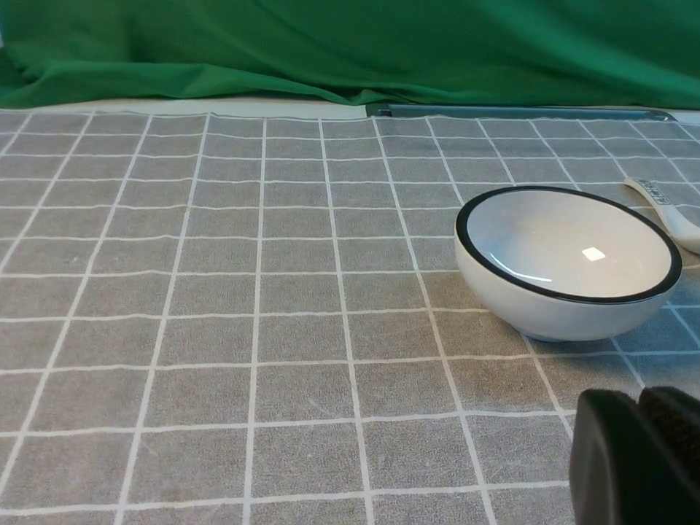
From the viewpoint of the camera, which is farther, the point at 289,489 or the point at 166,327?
the point at 166,327

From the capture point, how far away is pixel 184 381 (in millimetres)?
316

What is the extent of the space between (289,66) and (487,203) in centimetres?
31.6

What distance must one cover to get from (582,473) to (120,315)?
0.293 meters

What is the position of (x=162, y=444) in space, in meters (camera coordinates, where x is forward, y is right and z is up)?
(0.285, -0.080, -0.078)

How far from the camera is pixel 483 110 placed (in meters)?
0.618

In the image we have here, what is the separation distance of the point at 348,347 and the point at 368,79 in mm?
360

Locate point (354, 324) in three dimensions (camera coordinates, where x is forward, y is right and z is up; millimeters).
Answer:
(357, 3, -34)

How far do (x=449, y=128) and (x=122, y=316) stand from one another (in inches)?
13.58

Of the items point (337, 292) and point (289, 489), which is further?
point (337, 292)

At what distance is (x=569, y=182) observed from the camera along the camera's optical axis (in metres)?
0.512

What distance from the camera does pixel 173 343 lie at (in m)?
0.338

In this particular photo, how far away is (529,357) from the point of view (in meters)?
0.341

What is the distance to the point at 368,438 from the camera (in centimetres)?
29.2

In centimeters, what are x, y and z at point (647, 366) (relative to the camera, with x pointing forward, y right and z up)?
(34.0, 15.6, -5.4)

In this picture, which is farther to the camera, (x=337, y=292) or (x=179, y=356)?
(x=337, y=292)

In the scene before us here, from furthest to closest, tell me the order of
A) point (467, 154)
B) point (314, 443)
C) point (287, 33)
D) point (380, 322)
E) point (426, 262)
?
point (287, 33)
point (467, 154)
point (426, 262)
point (380, 322)
point (314, 443)

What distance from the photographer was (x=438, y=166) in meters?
0.523

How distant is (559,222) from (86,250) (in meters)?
0.281

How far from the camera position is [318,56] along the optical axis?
2.010ft

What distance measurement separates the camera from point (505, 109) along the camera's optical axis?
623 millimetres

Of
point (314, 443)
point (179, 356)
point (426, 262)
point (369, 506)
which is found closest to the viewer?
point (369, 506)

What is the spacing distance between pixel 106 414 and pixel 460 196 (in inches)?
11.49
